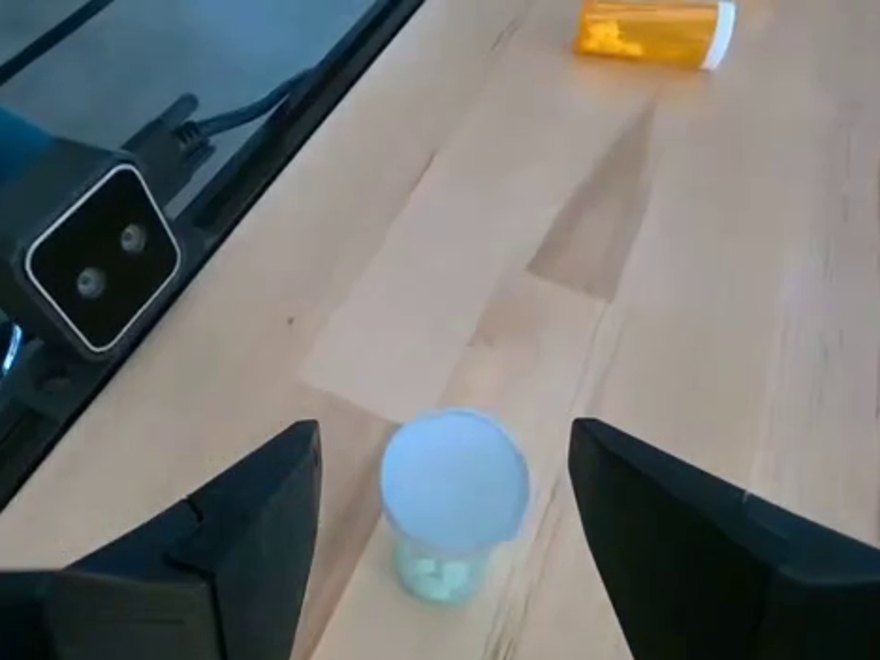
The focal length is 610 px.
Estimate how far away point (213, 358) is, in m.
0.190
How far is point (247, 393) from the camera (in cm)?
18.3
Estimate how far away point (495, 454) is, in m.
0.109
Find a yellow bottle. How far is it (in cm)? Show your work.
Position in the image: (668, 31)
Edges: (580, 34), (730, 34)
Size in pixels = 730 − 580 = 150 px
True size ≈ 6.2 cm
Depth = focal length × true size / size in pixels = 610 × 6.2 / 150 = 25.2 cm
